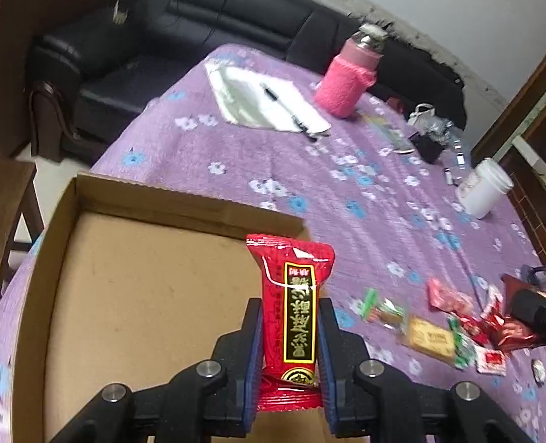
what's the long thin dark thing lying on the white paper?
it's a pen.

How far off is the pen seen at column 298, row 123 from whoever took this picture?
47.5 cm

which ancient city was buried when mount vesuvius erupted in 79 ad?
pompeii was buried by that eruption.

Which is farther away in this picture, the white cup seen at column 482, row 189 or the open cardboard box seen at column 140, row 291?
the white cup

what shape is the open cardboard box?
it's rectangular.

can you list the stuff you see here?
there's a cardboard box, a red snack packet held by a black gripper, a pile of small wrapped snacks, a bottle in a pink sleeve, a white cup, some paper with a pen, a flowery purple tablecloth and a black sofa.

